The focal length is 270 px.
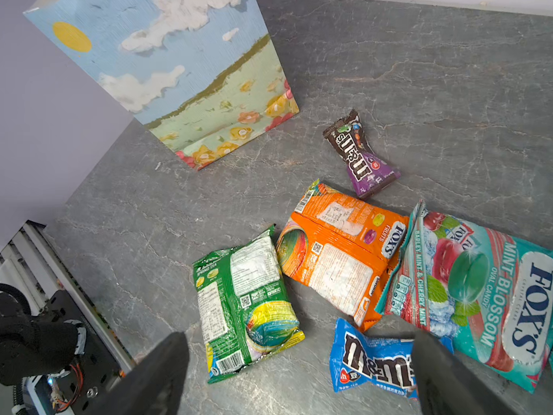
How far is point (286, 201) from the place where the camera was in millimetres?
397

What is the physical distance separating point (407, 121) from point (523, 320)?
262 millimetres

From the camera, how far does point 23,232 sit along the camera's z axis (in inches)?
23.54

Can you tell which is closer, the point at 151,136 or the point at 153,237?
the point at 153,237

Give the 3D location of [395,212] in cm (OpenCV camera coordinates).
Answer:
(15.5, 0.6, 33.1)

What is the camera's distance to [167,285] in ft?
1.37

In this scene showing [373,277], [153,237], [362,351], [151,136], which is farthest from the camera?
[151,136]

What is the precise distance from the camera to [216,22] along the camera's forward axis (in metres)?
0.31

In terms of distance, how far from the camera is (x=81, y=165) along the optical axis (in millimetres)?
617

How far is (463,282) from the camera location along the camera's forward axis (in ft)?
0.82

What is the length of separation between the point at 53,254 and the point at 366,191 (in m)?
0.58

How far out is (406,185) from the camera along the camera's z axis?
1.115ft

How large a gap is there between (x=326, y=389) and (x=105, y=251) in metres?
0.42

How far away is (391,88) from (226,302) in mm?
382

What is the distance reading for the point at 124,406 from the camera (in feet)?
0.23

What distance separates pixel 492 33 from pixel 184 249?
0.57m

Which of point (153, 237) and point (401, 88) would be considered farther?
point (153, 237)

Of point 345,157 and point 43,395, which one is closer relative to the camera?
point 345,157

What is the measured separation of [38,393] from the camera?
1.386 ft

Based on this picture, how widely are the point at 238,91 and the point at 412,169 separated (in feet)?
0.88

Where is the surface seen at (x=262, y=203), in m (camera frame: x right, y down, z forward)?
(-0.019, -0.007, 0.411)

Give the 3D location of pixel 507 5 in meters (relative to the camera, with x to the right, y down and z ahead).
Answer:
(0.364, -0.296, 0.378)

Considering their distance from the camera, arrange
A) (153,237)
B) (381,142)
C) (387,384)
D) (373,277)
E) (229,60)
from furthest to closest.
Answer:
(153,237) → (381,142) → (229,60) → (373,277) → (387,384)
